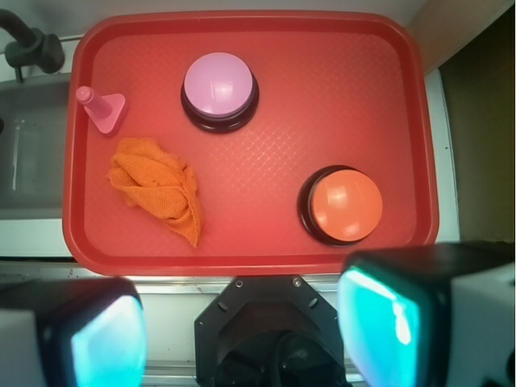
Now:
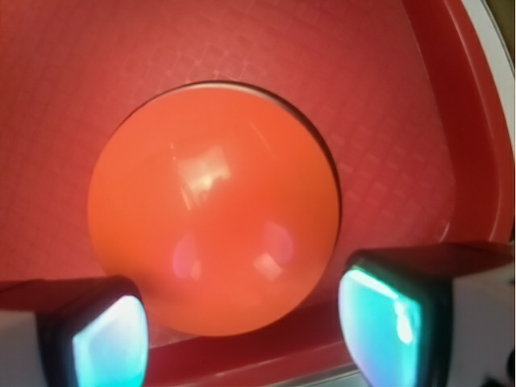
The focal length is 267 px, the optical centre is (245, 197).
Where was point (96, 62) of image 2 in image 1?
[298, 146]
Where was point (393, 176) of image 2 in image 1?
[390, 216]
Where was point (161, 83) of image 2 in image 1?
[319, 161]
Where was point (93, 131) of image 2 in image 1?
[290, 169]
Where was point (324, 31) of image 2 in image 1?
[377, 159]
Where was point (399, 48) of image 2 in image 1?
[402, 172]
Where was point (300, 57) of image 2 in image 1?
[367, 166]
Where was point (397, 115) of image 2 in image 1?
[396, 195]
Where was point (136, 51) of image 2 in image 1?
[313, 147]
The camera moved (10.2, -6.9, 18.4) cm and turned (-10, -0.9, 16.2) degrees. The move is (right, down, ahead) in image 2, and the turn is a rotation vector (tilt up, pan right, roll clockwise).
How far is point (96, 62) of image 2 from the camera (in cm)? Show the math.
Match in image 1: (298, 146)
Lens distortion: too large to triangulate
Depth ≈ 10.6 cm
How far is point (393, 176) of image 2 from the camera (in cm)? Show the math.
Match in image 1: (390, 216)
Lens distortion: small
Without the rotation = (390, 216) rotated by (10, 0.9, -16.2) degrees = (391, 127)
Parallax in y = 127 − 176 = -49 px
Pixels from centre = 127 − 197 = -70 px
Depth = (focal length × move down − pixels from centre × move ahead) ÷ parallax = (267 × (-6.9) − (-70) × 18.4) ÷ (-49) = (-1842.3 − (-1288)) ÷ (-49) = -554.3 ÷ (-49) = 11.3 cm
